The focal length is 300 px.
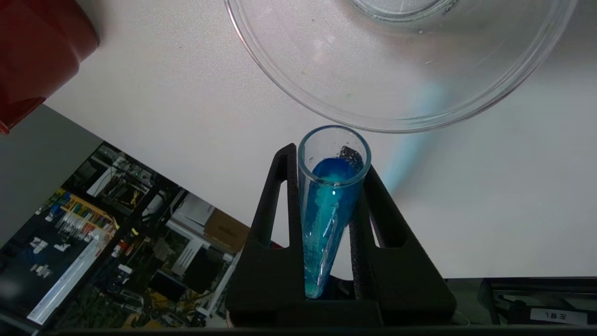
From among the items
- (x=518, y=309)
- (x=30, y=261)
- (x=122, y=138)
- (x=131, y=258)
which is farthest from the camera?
(x=30, y=261)

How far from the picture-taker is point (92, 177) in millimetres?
2563

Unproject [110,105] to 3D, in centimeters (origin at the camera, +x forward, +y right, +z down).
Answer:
(33.4, -20.7, -6.7)

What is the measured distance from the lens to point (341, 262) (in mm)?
406

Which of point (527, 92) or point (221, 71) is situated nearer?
point (527, 92)

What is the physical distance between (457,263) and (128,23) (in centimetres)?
31.6

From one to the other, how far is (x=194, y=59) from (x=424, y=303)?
193mm

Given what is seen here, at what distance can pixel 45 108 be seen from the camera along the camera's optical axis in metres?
0.566

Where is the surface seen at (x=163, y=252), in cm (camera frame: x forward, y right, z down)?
(262.4, -116.2, 75.8)

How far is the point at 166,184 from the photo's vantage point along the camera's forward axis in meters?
1.358

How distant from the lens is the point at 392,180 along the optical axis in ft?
0.672

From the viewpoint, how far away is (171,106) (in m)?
0.267

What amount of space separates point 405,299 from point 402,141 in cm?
11.8

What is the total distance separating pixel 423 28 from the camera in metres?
0.117

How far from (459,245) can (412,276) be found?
19.2cm

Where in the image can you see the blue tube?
(329, 210)

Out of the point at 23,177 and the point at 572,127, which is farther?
the point at 23,177

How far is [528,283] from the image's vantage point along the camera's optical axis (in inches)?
9.70
